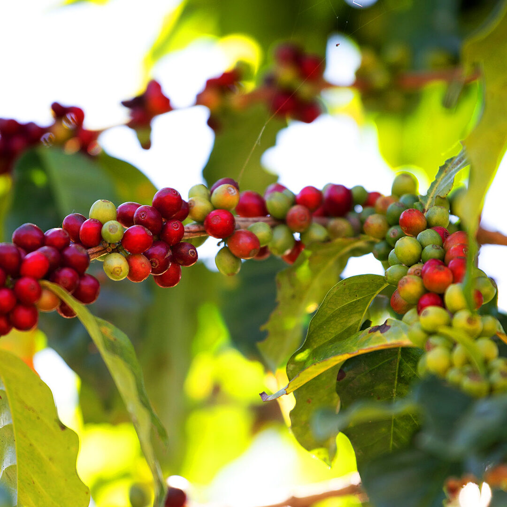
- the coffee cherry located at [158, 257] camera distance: 15.8 inches
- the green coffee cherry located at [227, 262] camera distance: 17.0 inches
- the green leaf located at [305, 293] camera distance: 19.7 inches
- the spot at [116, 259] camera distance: 15.4 inches
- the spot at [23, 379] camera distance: 15.6 inches
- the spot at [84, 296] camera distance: 15.2 inches
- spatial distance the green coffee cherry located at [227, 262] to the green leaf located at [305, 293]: 3.3 inches
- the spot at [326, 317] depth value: 16.1 inches
